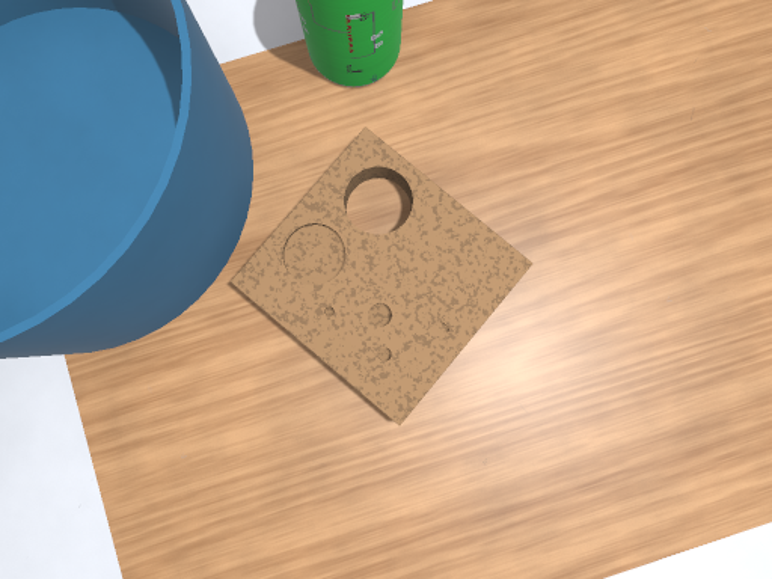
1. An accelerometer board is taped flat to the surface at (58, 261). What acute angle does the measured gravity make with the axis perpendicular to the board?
0 deg
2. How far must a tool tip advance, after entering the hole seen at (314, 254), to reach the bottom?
5 mm
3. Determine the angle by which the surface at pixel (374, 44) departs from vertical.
0 deg
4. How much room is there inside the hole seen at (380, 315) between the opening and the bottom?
6 mm
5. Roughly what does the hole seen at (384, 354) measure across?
9 mm
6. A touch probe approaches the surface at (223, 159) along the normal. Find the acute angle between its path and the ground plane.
1 deg
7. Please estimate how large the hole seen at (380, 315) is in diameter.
15 mm
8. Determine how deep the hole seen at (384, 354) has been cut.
5 mm
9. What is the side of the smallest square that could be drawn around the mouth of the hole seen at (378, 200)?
45 mm
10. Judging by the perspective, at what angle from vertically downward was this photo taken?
6 deg
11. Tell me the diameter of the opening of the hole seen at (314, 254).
40 mm
